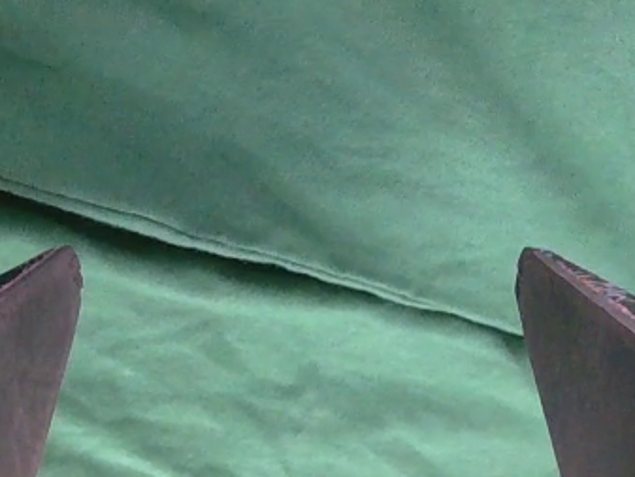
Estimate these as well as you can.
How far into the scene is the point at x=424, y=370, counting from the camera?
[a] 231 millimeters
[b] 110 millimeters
[a] 231 millimeters
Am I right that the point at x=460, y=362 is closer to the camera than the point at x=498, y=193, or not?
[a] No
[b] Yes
[a] No
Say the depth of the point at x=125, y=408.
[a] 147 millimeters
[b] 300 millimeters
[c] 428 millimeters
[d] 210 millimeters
[d] 210 millimeters
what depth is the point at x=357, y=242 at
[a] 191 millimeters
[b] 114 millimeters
[a] 191 millimeters
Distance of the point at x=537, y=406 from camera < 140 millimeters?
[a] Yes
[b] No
[b] No
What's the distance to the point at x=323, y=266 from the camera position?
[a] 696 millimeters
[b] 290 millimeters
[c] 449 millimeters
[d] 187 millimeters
[d] 187 millimeters
